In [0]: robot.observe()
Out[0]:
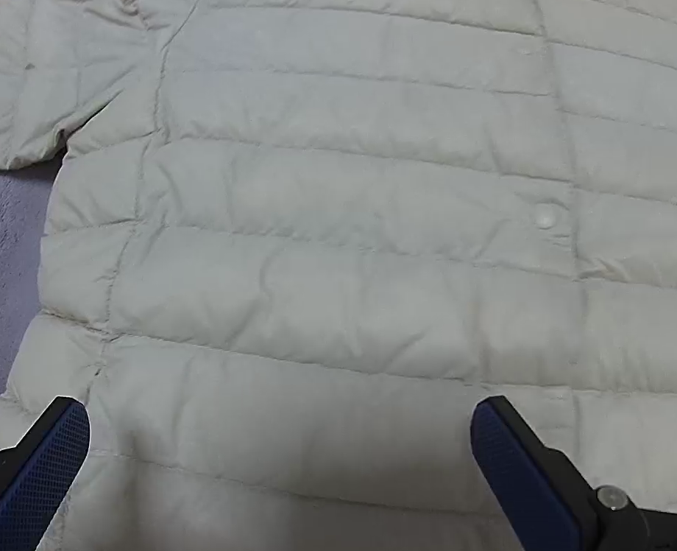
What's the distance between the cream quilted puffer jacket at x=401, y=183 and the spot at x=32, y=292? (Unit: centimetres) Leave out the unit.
16.6
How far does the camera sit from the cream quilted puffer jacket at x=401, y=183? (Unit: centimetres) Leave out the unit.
16.1
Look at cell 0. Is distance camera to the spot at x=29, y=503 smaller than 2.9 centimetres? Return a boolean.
False
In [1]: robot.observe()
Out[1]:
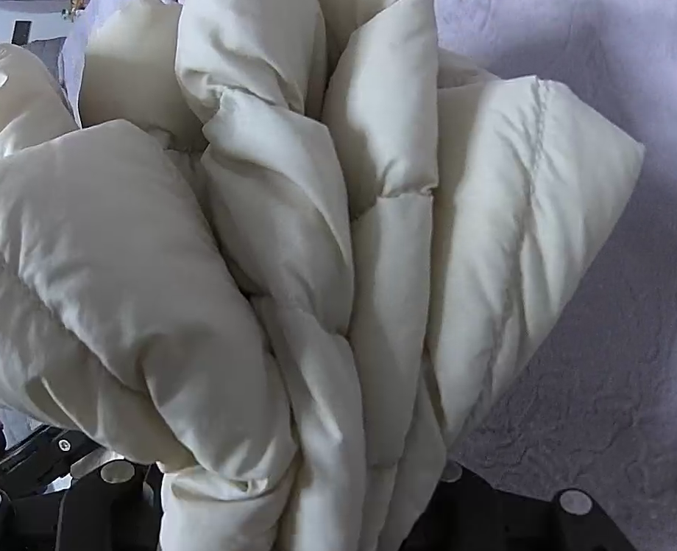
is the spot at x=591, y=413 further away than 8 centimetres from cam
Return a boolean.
True
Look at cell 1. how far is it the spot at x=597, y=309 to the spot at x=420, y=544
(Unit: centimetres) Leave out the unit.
9.4
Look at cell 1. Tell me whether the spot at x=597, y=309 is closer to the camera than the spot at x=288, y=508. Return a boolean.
False
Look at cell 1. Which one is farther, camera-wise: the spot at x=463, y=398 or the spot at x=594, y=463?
spot at x=594, y=463
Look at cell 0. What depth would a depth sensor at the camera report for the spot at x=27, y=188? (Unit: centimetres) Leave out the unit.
18.2
